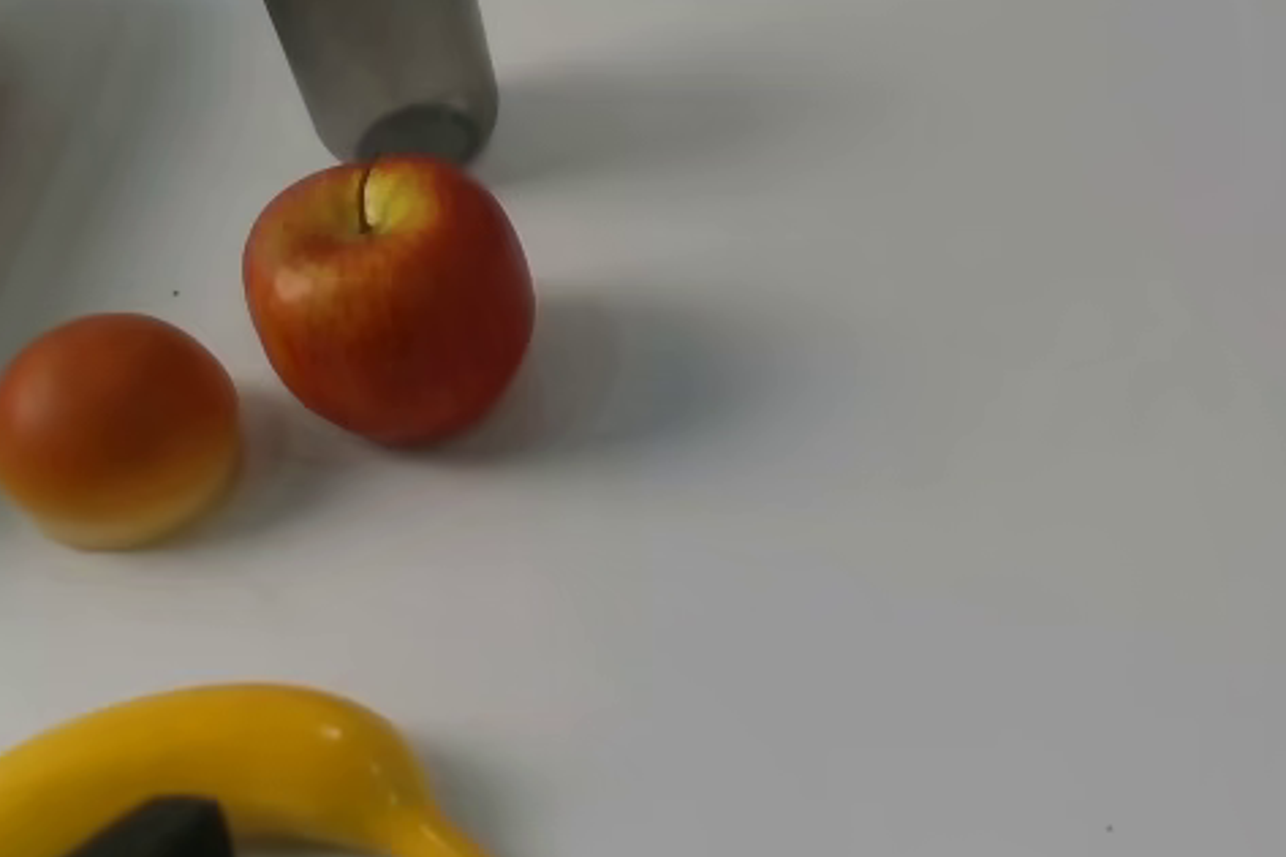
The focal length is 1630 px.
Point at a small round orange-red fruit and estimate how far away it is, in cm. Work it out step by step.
Location: (110, 428)
Endpoints: (27, 344), (200, 517)
Size in the image = sqrt((200 - 27)^2 + (517 - 344)^2) = 245 px
True size: about 6.4 cm
Distance from the camera = focal length * true size / size in the image = 1630 * 6.4 / 245 = 42.6 cm
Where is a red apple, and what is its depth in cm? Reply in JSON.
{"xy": [387, 295], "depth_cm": 43.9}
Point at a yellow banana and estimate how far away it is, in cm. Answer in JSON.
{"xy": [216, 776], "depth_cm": 37.6}
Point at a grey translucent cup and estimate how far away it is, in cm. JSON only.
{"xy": [373, 1], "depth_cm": 52.1}
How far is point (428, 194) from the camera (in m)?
0.452
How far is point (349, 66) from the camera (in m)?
0.538
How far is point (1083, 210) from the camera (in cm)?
54.3
